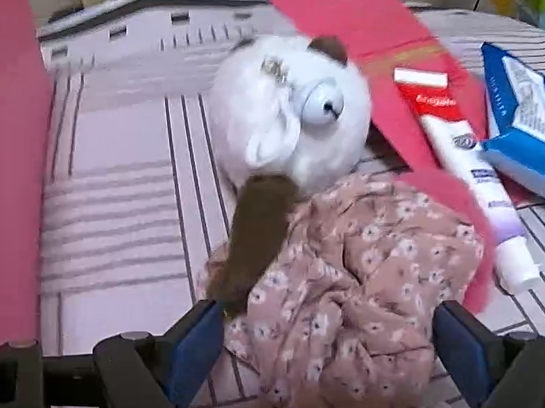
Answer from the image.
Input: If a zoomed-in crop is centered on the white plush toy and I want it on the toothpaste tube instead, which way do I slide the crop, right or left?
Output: right
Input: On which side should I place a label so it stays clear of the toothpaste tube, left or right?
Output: left
